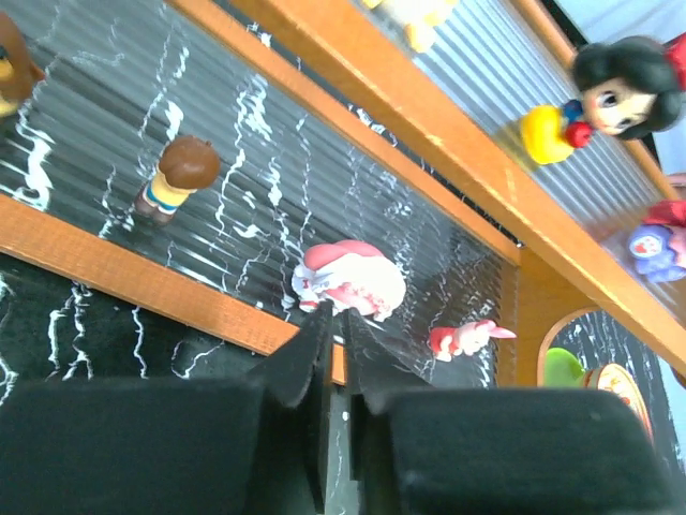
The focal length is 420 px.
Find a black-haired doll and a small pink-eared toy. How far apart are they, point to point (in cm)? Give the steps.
Black-haired doll: pixel (629, 81), depth ≈ 13.7 cm
Small pink-eared toy: pixel (448, 342), depth ≈ 28.8 cm
Offset across the image ≈ 11.8 cm
Depth offset = 28.8 - 13.7 = 15.1 cm
Total distance = √(offset across the image² + depth offset²) = √(11.8² + 15.1²) = 19.2 cm
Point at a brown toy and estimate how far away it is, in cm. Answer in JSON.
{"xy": [189, 165], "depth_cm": 16.7}
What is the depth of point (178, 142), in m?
0.169
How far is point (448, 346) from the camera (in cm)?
29.0
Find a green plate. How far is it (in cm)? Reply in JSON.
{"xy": [563, 370], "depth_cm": 41.8}
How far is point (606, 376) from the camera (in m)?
0.380
